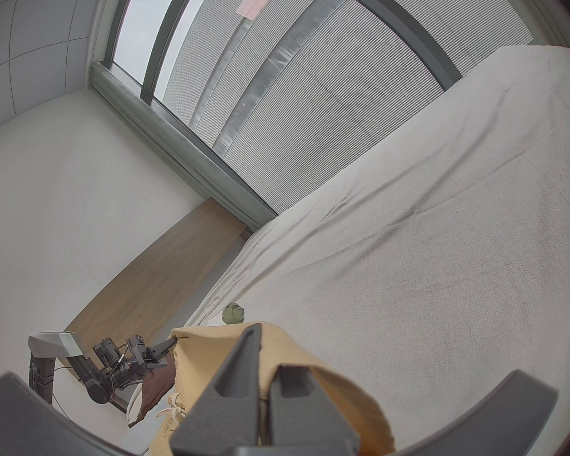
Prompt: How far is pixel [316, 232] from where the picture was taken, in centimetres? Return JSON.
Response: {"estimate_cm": 55.4}

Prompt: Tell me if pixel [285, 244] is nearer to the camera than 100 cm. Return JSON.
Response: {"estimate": true}

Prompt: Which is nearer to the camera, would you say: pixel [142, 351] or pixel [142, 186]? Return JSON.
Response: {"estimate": "pixel [142, 351]"}

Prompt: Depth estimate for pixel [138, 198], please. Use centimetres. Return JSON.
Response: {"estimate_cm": 106.7}

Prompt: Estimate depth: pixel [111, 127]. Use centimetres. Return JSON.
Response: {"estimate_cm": 109.0}

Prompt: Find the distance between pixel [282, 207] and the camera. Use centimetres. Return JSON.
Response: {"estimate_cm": 134.0}

